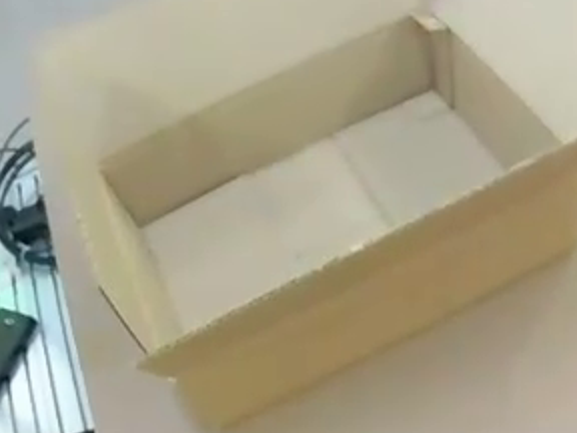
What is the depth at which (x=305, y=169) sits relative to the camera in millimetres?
734

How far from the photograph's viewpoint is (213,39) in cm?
64.5

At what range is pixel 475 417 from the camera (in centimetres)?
53.7

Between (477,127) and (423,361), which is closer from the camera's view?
(423,361)

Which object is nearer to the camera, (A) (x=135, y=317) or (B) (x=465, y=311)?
(A) (x=135, y=317)

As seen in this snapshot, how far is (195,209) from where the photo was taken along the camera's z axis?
736 millimetres

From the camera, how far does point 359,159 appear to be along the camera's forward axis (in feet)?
2.384

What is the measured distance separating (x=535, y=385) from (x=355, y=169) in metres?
0.283

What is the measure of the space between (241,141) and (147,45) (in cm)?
14.1

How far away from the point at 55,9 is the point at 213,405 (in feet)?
8.511

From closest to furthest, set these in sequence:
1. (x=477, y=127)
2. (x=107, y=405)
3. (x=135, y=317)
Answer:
(x=135, y=317), (x=107, y=405), (x=477, y=127)

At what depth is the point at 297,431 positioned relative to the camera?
565 millimetres

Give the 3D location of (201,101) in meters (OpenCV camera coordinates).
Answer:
(-0.080, -0.108, 0.667)

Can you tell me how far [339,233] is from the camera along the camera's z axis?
2.217 feet

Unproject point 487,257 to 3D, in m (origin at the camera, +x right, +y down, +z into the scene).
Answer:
(0.153, 0.030, 0.542)

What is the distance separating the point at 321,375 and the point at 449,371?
104 mm

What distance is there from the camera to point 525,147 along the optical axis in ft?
2.019

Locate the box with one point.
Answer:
[367, 297]
